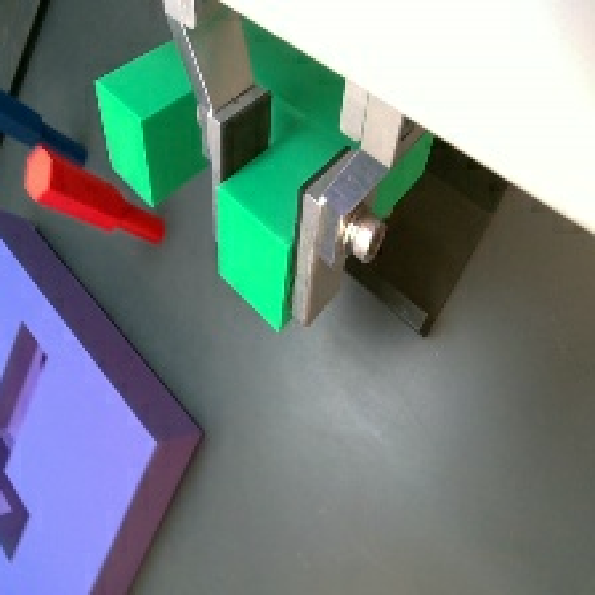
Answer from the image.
How long is the red peg physically in m? Round it. close to 0.10m
